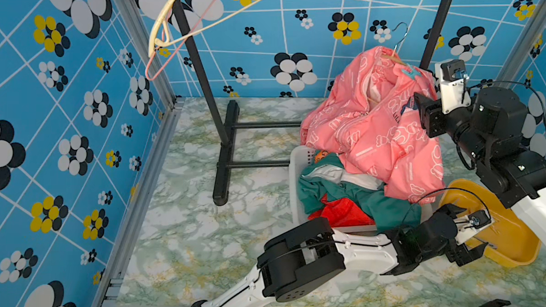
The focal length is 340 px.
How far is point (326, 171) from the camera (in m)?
0.90
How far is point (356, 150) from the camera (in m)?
0.80
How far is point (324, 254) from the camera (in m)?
0.56
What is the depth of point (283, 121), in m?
1.17
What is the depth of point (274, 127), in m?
1.18
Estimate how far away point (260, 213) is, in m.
0.95
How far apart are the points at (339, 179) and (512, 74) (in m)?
0.73
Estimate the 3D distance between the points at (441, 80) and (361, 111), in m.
0.29
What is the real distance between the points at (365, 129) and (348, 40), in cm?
38.7
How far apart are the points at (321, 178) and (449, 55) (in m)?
0.63
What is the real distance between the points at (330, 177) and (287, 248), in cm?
34.5
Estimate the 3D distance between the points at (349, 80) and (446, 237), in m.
0.47
